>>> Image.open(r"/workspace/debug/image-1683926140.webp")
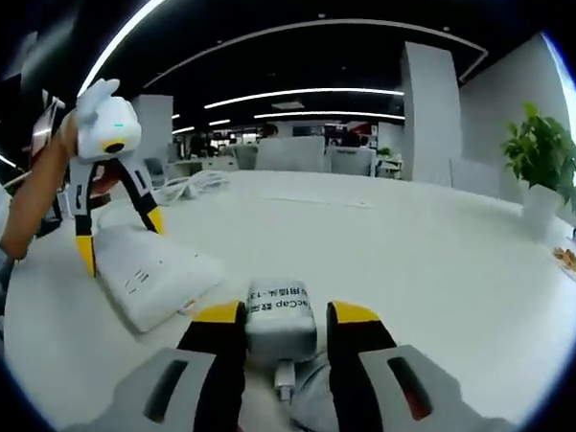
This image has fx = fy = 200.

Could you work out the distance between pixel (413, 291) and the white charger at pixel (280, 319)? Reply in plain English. Close to 0.13 metres.
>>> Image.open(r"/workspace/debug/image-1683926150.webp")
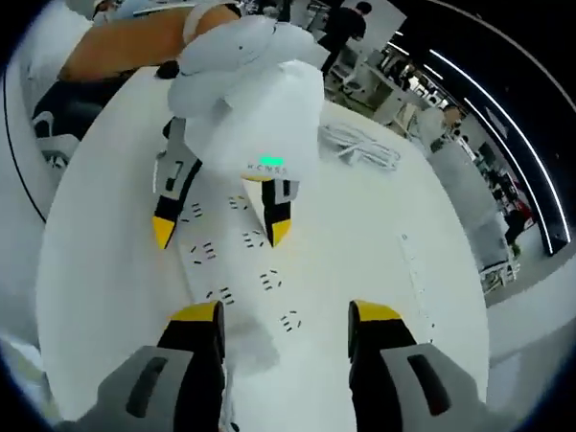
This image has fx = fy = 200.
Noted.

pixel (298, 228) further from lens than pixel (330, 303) Yes.
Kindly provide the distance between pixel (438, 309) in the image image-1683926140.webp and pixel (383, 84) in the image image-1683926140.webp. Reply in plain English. Somewhere around 4.97 metres.
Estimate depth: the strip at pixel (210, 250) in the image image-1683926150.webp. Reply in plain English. 0.20 metres, roughly.
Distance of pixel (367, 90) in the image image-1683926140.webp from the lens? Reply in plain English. The depth is 3.74 metres.
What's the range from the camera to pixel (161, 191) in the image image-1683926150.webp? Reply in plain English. 0.14 metres or so.
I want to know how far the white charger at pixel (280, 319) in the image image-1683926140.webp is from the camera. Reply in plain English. 0.09 metres, roughly.
